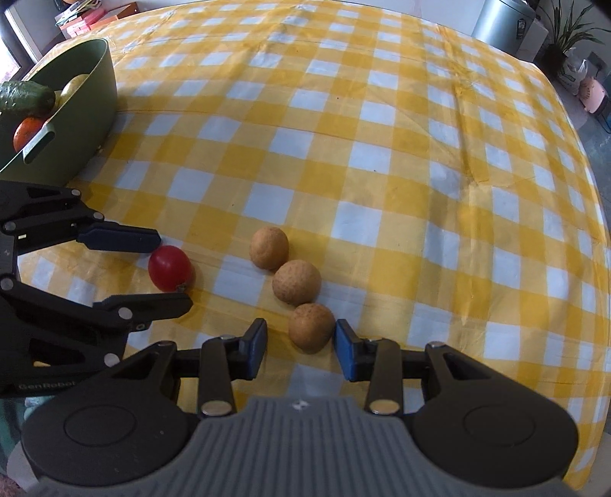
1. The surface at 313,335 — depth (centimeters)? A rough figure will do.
roughly 15 cm
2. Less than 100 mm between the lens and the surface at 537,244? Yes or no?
no
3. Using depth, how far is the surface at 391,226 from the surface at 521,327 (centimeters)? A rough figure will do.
roughly 13 cm
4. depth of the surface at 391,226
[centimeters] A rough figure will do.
roughly 19 cm
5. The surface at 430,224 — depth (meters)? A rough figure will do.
roughly 0.18 m
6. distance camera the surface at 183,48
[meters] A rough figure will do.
roughly 0.27 m
